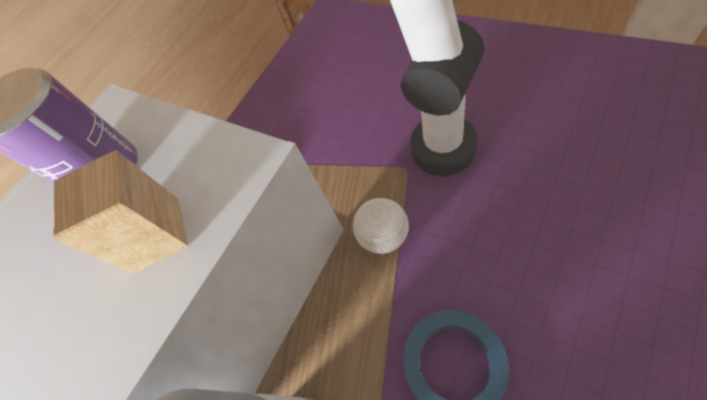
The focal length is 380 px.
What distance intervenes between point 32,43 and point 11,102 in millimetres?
326

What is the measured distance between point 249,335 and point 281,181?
0.172 metres

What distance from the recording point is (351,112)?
2.106 ft

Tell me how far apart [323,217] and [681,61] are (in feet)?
1.872

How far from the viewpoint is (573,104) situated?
0.558 meters

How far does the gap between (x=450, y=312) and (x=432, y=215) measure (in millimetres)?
139

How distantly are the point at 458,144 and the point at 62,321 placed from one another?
47.5cm

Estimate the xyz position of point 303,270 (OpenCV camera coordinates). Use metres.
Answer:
(-0.062, 0.086, 0.466)

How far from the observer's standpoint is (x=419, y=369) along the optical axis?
412mm

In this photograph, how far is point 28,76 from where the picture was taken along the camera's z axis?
1.025ft

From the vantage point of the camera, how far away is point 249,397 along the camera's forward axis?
285mm

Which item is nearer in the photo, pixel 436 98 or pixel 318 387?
pixel 436 98

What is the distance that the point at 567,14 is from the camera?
1776 millimetres

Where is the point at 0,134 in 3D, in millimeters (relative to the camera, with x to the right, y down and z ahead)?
(-269, -50, 289)

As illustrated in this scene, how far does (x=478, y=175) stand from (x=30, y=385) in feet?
1.722

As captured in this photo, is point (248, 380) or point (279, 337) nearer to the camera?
point (248, 380)

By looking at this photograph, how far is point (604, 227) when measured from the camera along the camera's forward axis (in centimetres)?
46.6

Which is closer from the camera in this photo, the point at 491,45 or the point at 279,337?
the point at 279,337

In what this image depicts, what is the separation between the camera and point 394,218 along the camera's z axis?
459 mm

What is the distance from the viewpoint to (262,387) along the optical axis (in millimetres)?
460

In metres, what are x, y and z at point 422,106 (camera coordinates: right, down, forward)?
(0.080, -0.109, 0.440)
